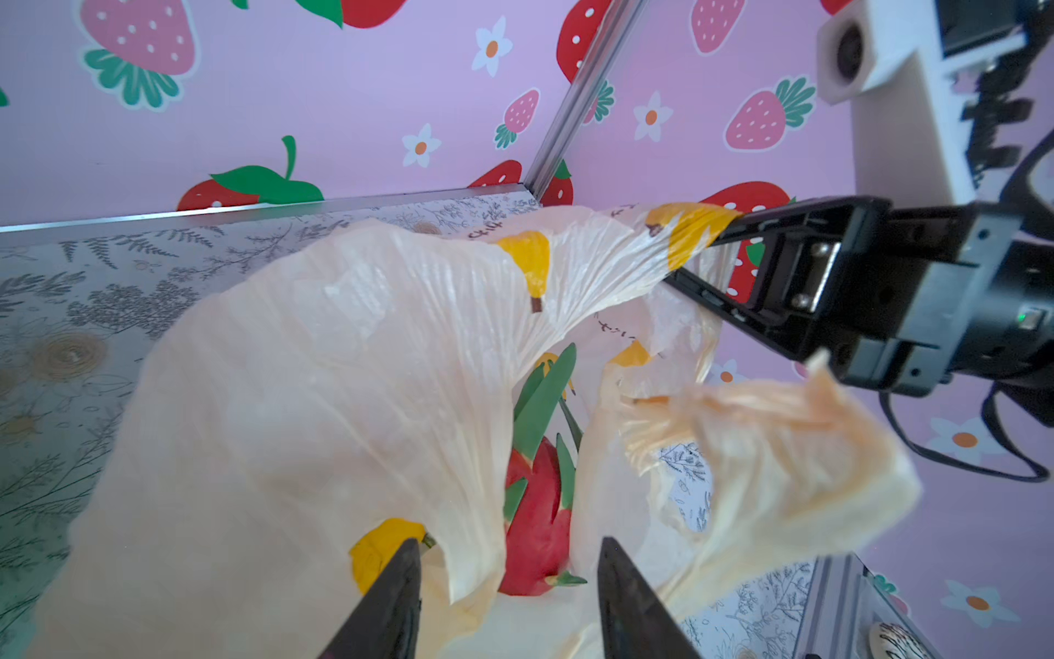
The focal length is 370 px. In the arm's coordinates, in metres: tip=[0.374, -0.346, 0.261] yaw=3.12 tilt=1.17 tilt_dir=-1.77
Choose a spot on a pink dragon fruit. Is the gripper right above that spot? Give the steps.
Pink dragon fruit: pixel (536, 514)
Going straight down, the gripper lands at: (376, 626)
Error right in the image ~ 0.092 m
Error up in the image ~ 0.060 m
Image right, in the arm's axes = (cos(yaw), sin(yaw)) = (cos(3.12), sin(3.12)) = (-1.000, 0.022)
Image up, in the arm's axes = (-sin(yaw), cos(yaw)) = (-0.022, -1.000)
Move = error right * image right + error up * image up = 0.092 * (-1.000, 0.022) + 0.060 * (-0.022, -1.000) = (-0.093, -0.058) m
New position = tip + move = (0.374, -0.346) + (-0.093, -0.058) = (0.281, -0.404) m
Length of the move = sqrt((-0.093)**2 + (-0.058)**2) = 0.110 m
Lined up (within 0.02 m)? 0.110 >= 0.02, so no
